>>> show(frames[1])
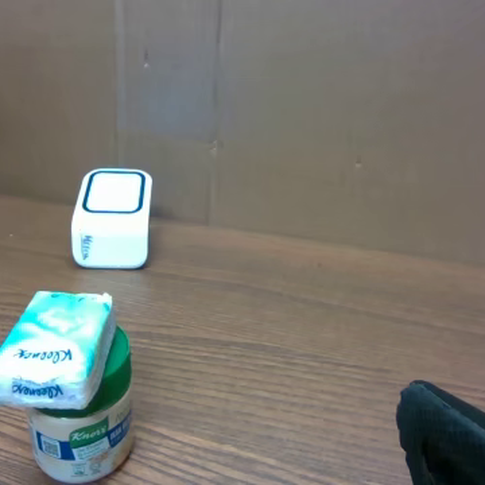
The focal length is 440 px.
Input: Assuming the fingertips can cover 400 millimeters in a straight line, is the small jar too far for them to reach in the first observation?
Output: No.
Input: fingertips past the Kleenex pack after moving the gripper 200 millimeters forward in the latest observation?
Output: Yes.
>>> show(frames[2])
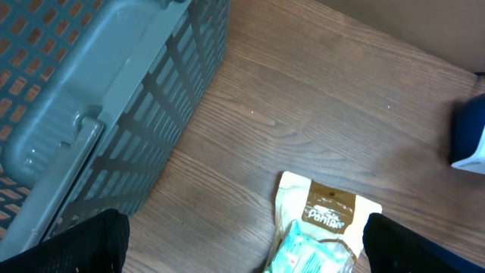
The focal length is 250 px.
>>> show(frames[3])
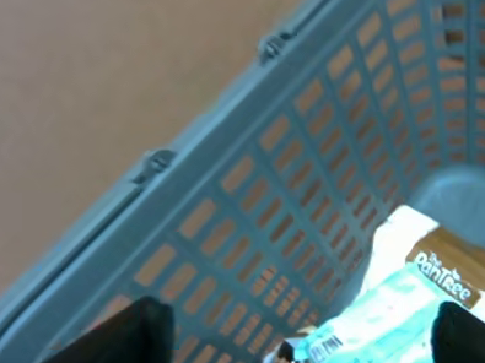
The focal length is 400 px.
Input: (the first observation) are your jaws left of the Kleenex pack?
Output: No.
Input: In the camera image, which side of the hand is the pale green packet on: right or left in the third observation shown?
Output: right
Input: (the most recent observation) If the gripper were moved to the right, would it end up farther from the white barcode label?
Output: No.
